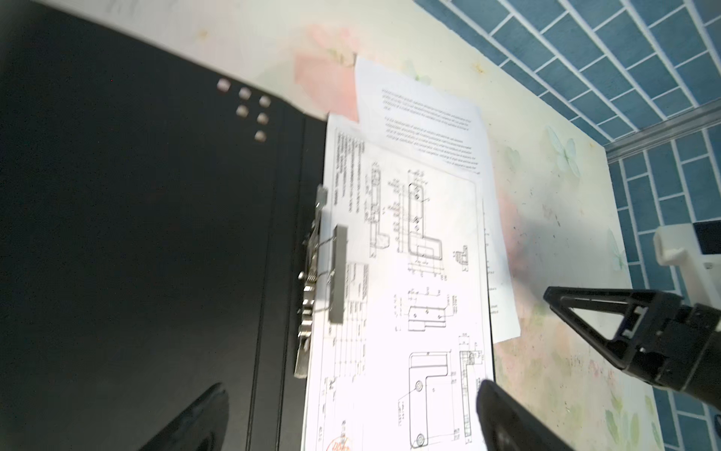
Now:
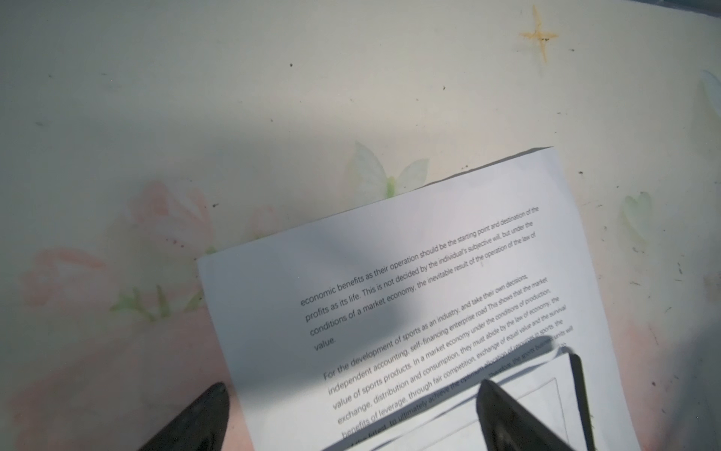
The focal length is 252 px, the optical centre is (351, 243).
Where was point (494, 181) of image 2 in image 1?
[454, 101]
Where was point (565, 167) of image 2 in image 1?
[483, 117]
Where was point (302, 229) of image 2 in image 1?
[387, 67]
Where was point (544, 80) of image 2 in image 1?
[477, 82]
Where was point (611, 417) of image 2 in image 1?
[494, 224]
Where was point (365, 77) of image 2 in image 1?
[414, 39]
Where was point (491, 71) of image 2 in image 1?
[458, 66]
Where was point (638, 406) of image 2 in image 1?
[507, 231]
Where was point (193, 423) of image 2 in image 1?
on the gripper
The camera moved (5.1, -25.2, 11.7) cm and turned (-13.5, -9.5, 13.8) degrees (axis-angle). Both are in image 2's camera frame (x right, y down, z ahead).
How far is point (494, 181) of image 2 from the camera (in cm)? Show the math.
Match in image 1: (454, 101)
Lens distortion: small, but non-square pixels can throw off triangulation
Depth ≈ 14.3 cm
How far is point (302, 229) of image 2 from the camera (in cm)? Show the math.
Match in image 1: (387, 67)
Lens distortion: small, but non-square pixels can throw off triangulation
Depth ≈ 11.0 cm
